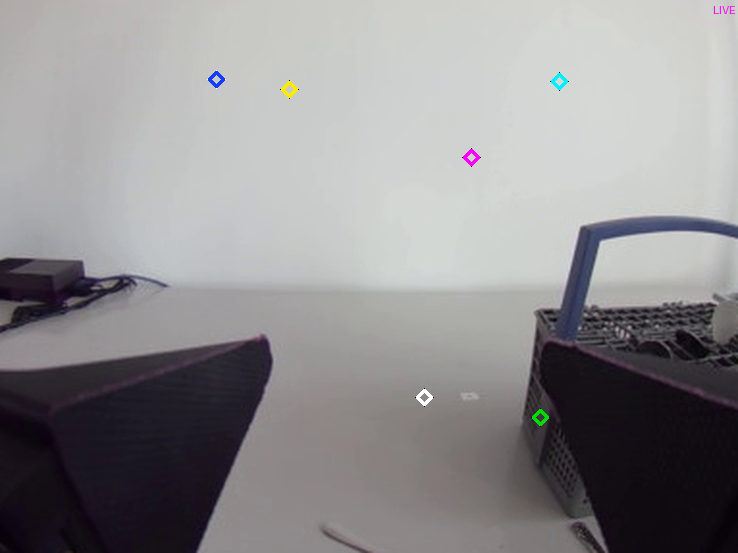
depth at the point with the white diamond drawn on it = 0.454 m
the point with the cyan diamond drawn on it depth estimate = 0.731 m
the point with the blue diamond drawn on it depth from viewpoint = 0.714 m
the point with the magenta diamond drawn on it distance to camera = 0.770 m
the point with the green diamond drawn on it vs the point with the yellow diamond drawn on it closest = the point with the green diamond drawn on it
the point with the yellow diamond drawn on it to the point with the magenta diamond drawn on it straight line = 0.356 m
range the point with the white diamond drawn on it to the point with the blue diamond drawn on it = 0.651 m
